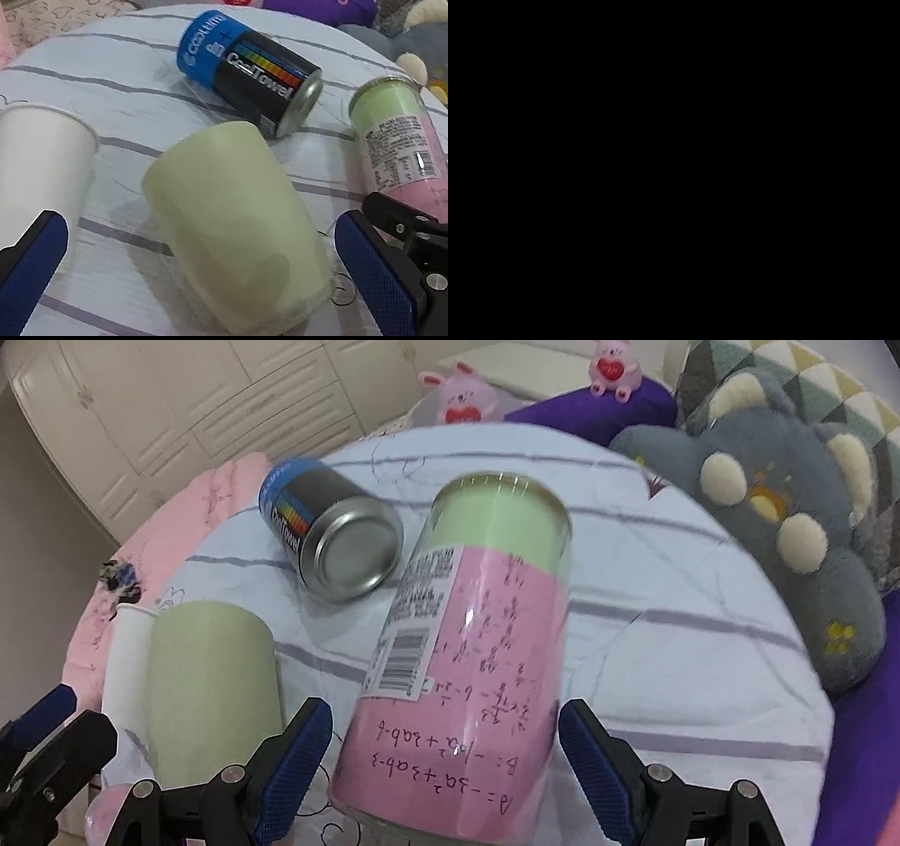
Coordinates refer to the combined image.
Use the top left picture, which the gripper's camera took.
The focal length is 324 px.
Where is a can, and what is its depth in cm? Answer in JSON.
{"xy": [248, 72], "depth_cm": 23.2}
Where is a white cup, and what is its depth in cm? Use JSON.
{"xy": [33, 174], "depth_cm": 15.7}
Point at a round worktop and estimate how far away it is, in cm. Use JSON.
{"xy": [112, 90], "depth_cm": 27.9}
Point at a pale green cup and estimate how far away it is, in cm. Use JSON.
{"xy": [238, 232], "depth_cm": 13.7}
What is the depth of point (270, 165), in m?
0.16
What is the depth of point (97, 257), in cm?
18.1
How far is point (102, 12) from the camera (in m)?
1.17
